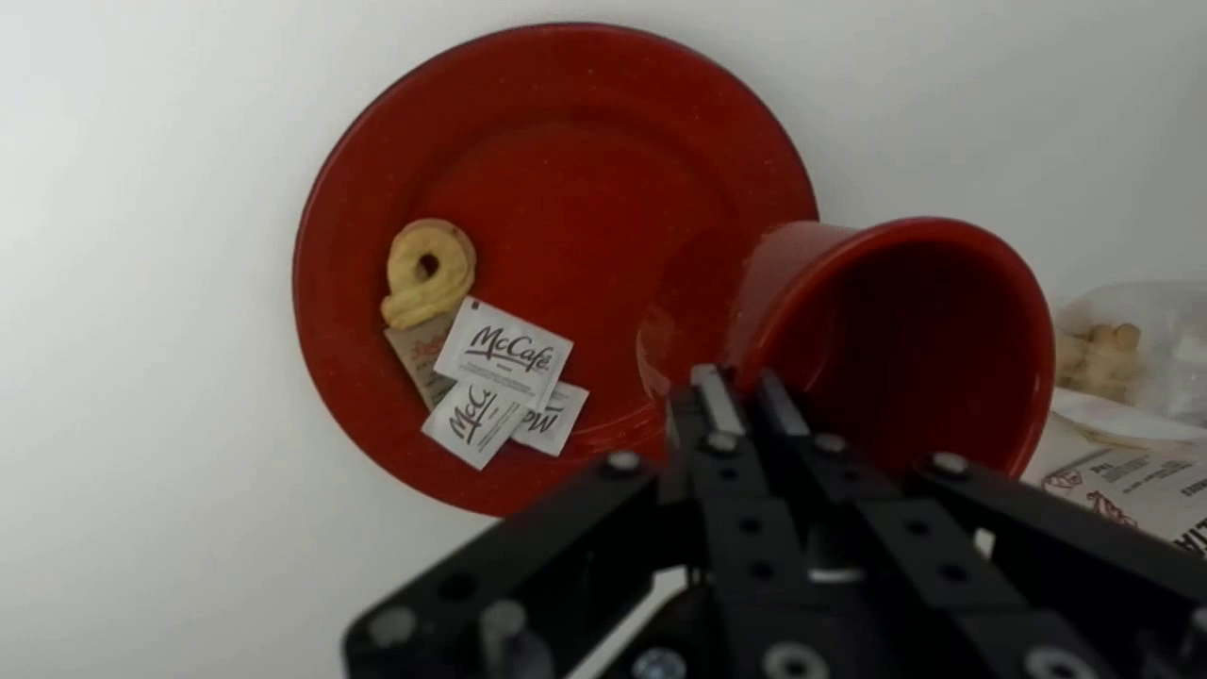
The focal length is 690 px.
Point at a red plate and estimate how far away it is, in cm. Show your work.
Location: (571, 138)
Edge pixels: (388, 471), (667, 40)
Size in pixels = sqrt((667 - 388)**2 + (471 - 40)**2) = 513 px
Real size ~ 24.9 cm
Distance from the camera = focal length * real size / size in pixels = 690 * 24.9 / 513 = 33.5 cm
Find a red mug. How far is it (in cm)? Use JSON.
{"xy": [890, 312], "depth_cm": 21.5}
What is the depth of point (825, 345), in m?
0.243
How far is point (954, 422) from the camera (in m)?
0.191
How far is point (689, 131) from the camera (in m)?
0.313
